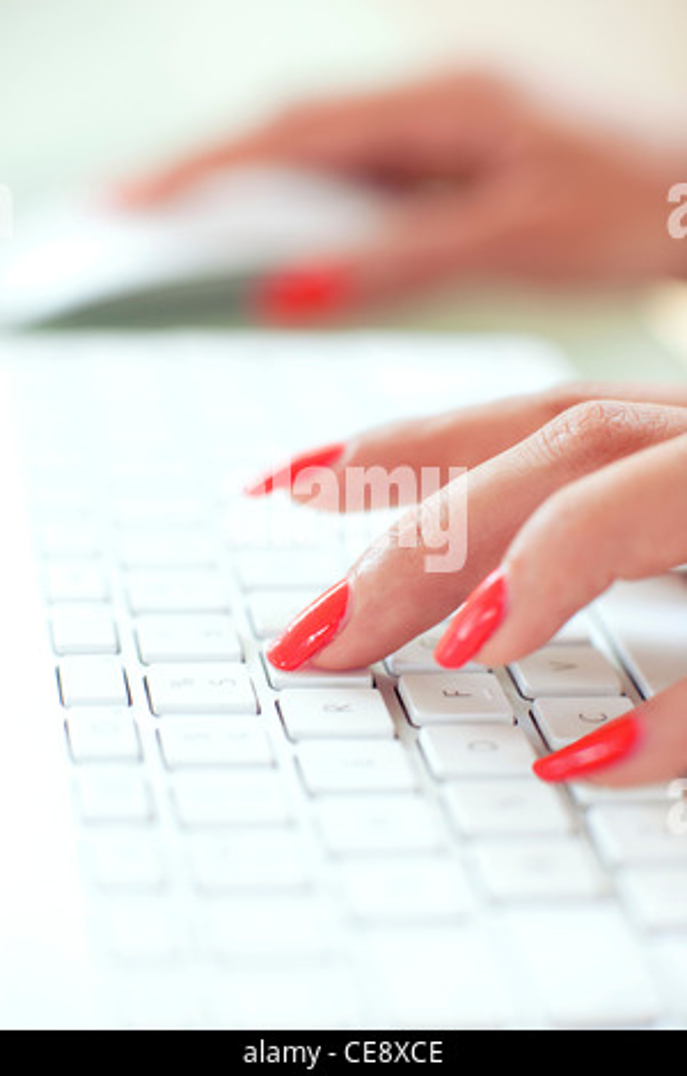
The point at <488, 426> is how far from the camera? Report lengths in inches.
about 14.7 inches

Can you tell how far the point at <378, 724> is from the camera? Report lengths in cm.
about 31.4 centimetres

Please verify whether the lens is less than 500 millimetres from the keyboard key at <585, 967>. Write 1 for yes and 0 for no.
1

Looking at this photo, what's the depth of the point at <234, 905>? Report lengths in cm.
about 27.6 centimetres

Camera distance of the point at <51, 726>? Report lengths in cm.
about 31.1 centimetres

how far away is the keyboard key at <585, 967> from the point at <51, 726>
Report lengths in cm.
about 8.7 centimetres

